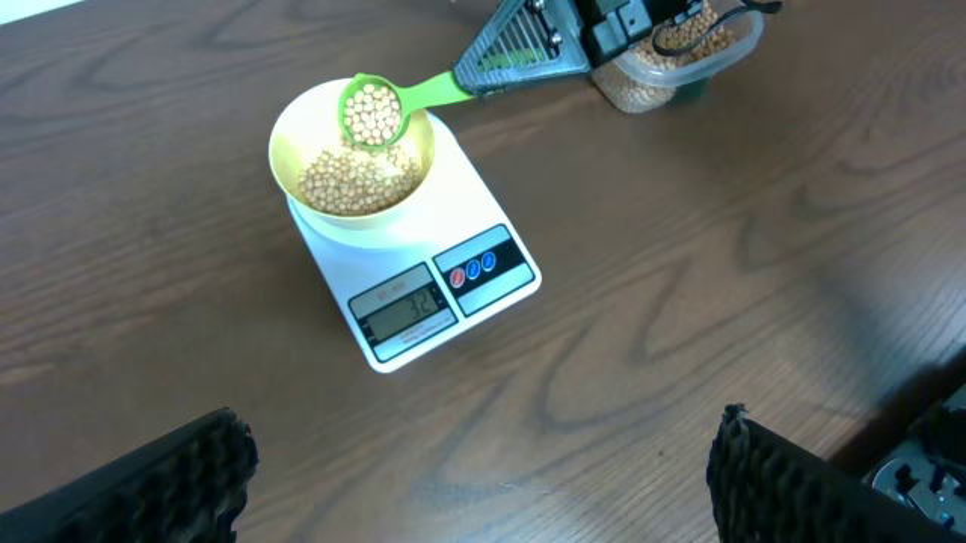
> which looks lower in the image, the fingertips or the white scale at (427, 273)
the fingertips
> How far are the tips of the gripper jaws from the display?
approx. 28.5 cm
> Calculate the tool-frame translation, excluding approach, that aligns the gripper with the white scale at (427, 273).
left 4.6 cm, down 9.8 cm
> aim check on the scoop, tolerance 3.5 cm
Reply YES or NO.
NO
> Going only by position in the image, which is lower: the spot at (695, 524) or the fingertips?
the spot at (695, 524)
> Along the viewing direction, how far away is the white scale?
approx. 38.3 cm
